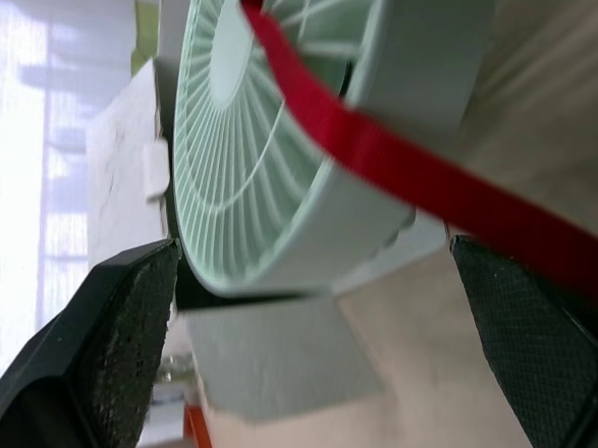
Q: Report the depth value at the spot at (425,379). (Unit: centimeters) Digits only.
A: 14.4
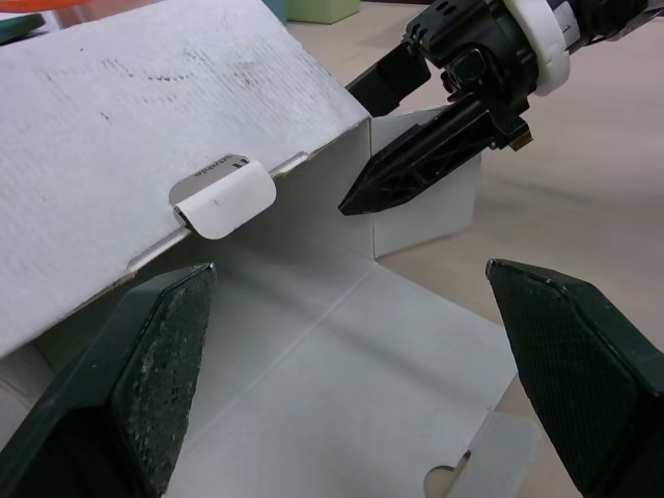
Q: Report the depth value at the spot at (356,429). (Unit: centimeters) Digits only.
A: 15.0
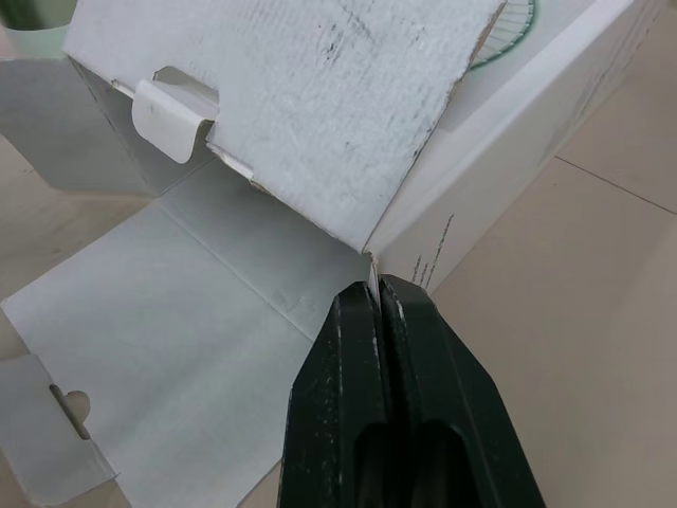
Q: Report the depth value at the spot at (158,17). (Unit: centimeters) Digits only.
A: 11.6
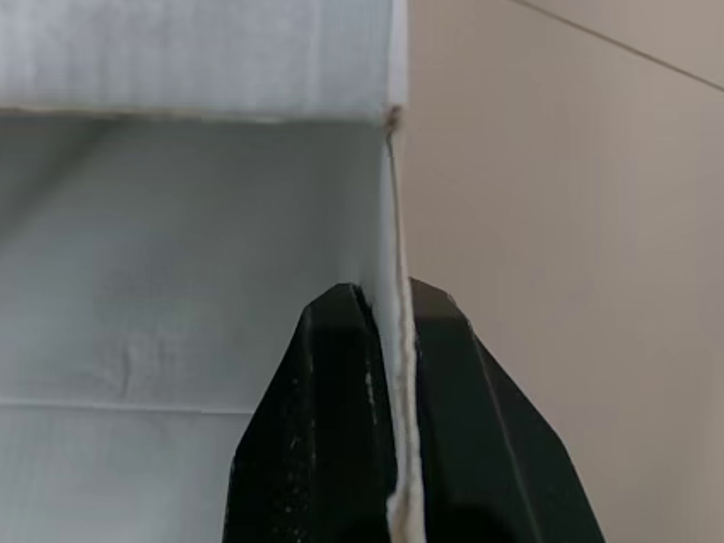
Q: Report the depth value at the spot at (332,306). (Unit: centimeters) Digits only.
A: 7.8
